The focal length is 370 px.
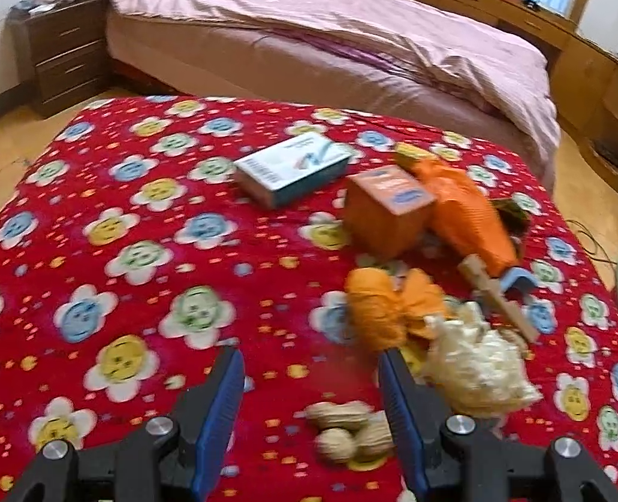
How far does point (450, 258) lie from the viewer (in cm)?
27.1

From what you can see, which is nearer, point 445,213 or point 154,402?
point 154,402

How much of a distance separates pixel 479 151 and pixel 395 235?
26.5 centimetres

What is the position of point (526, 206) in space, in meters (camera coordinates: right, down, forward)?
(0.236, -0.050, 0.349)

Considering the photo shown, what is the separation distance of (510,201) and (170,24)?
4.546 ft

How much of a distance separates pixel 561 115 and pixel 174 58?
2.84m

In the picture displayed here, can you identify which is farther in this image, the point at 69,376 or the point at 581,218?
the point at 581,218

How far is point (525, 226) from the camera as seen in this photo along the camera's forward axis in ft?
0.84

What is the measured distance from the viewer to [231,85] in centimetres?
115.5

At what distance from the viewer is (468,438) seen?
6.9cm

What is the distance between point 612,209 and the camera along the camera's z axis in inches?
65.58

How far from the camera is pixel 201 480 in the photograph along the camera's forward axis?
0.06 metres

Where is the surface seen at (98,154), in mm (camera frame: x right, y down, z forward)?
(-200, -92, 300)

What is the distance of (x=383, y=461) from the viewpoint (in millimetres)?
162

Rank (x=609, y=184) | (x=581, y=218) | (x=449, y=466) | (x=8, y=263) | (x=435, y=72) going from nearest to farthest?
(x=449, y=466), (x=8, y=263), (x=435, y=72), (x=581, y=218), (x=609, y=184)

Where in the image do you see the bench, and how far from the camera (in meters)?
[80,255], 0.220 meters

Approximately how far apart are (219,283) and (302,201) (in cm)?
10.2

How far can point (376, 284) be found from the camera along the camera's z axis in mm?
210

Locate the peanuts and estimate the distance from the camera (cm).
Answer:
[350,432], 16.7 cm
